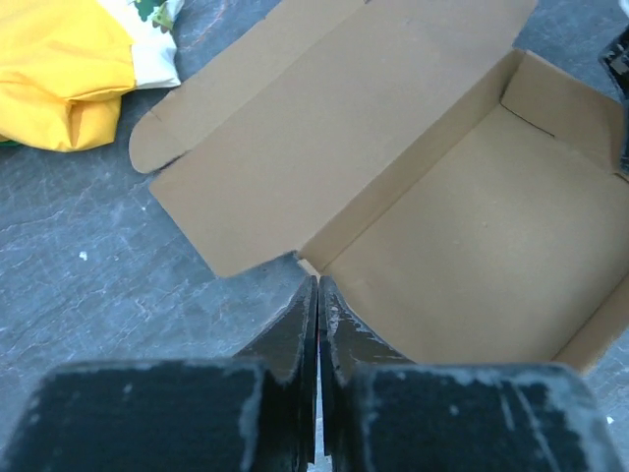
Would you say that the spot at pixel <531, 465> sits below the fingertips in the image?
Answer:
Yes
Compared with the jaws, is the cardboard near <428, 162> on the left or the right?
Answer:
Right
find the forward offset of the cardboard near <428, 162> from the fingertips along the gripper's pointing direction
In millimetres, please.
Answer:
About 187 mm
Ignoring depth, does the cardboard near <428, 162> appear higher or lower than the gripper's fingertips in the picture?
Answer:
Higher
